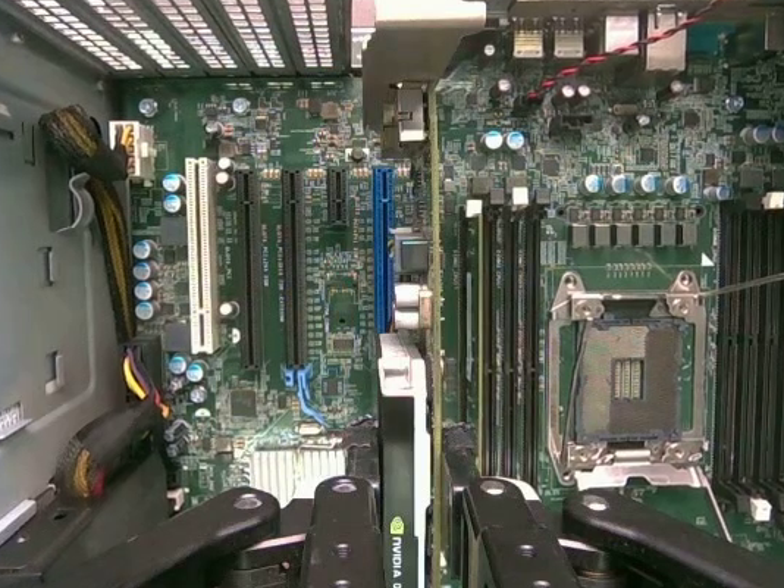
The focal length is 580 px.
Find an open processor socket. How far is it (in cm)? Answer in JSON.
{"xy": [632, 381], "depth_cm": 27.4}
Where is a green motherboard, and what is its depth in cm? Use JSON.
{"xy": [331, 337], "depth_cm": 27.0}
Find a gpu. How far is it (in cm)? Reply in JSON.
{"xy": [405, 418], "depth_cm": 13.4}
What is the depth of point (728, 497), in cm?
27.3
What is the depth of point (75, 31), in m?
0.198
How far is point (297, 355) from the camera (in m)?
0.267
